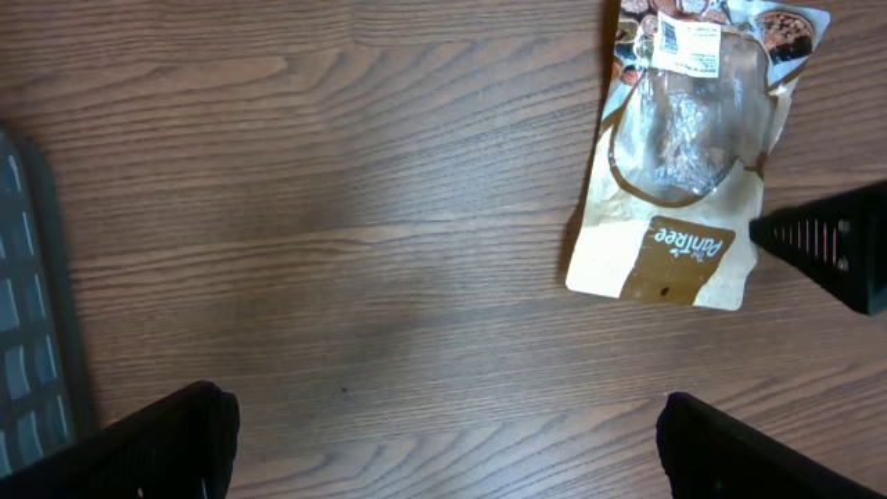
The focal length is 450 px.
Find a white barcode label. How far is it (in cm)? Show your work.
Location: (688, 40)
Endpoints: (654, 40), (718, 53)
Span in pixels = √((718 − 654)² + (53 − 40)²) = 65 px
Physical span ≈ 4.8 cm
Distance = focal length × physical span ÷ span in pixels = 450 × 4.8 ÷ 65 = 33.2 cm
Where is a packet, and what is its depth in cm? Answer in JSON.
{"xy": [713, 54], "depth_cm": 32.7}
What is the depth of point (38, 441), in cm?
24.0
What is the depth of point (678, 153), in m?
0.343
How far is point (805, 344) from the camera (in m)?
0.368
